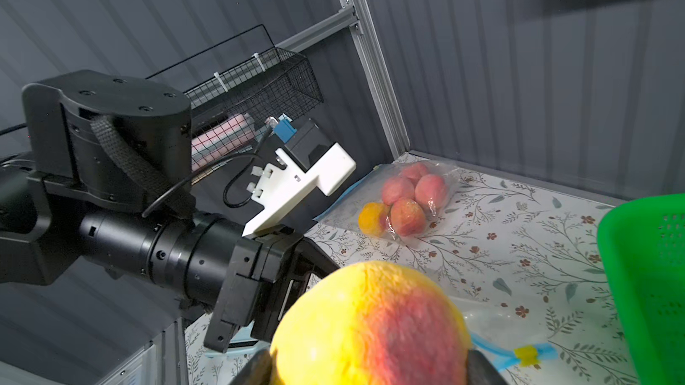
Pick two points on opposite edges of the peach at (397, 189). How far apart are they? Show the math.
Real size ≈ 7.0 cm
Endpoints: (381, 194), (413, 185)
Size in the image = √((413 - 381)² + (194 - 185)²) = 33 px
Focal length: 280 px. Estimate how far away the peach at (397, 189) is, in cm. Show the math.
Depth = focal length · real size / size in the image = 280 · 7.0 / 33 = 59.4 cm
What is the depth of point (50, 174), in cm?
15.4
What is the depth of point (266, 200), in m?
0.205
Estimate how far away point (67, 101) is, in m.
0.133
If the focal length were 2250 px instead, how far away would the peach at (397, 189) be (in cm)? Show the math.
Depth = focal length · real size / size in the image = 2250 · 7.0 / 33 = 477.3 cm
